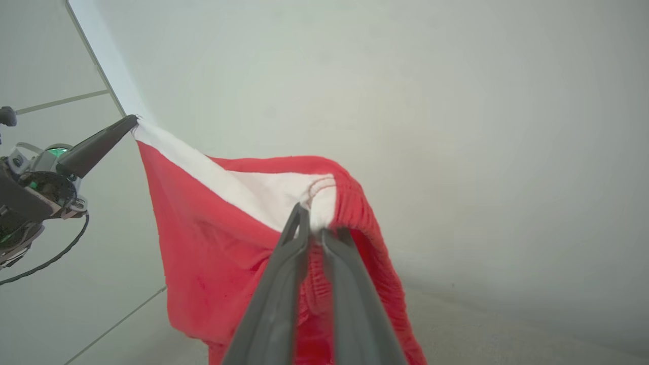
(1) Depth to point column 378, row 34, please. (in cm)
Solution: It's about 40.1cm away.
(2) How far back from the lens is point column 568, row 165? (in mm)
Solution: 321mm or so.
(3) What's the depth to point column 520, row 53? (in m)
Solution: 0.303m.
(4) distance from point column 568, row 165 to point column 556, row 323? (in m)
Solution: ~0.284m
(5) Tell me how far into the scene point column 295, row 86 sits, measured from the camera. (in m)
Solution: Around 0.540m.
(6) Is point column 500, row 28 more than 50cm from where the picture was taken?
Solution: nope
